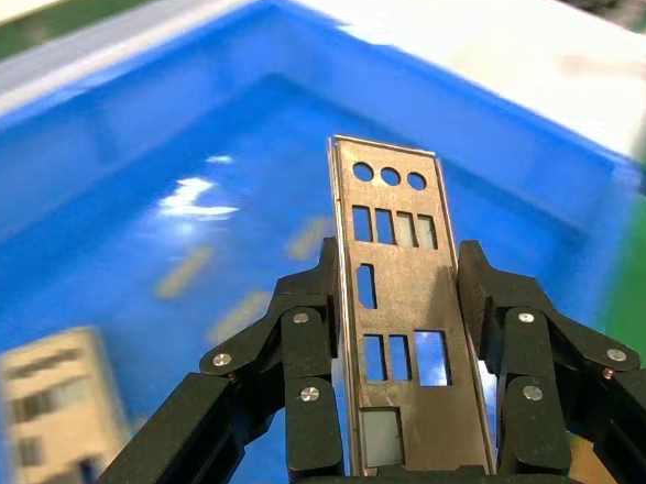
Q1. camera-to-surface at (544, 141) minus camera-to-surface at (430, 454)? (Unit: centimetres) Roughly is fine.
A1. 23 cm

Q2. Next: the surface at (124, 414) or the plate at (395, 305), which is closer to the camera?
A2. the plate at (395, 305)

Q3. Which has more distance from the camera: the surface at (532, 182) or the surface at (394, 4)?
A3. the surface at (394, 4)

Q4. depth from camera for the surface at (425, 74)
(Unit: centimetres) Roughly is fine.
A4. 38 cm

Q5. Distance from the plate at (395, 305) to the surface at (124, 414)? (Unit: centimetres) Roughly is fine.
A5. 18 cm

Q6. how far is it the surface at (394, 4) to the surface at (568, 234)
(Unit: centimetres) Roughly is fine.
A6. 40 cm

